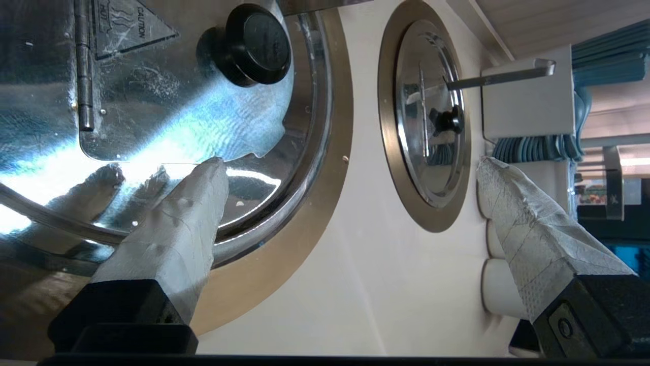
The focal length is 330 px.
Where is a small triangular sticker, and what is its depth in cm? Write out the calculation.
Pixel: (129, 27)
Opposite edges: (95, 30), (170, 27)
Span in pixels = sqrt((170 - 95)**2 + (30 - 27)**2) = 75 px
Actual span ~ 3.5 cm
Distance = focal length * actual span / span in pixels = 330 * 3.5 / 75 = 15.4 cm
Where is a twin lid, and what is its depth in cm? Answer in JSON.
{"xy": [424, 117], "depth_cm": 41.5}
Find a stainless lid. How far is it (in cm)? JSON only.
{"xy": [178, 117], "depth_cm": 16.9}
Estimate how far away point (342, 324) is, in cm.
26.9
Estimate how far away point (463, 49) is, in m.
0.563
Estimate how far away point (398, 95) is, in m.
0.357
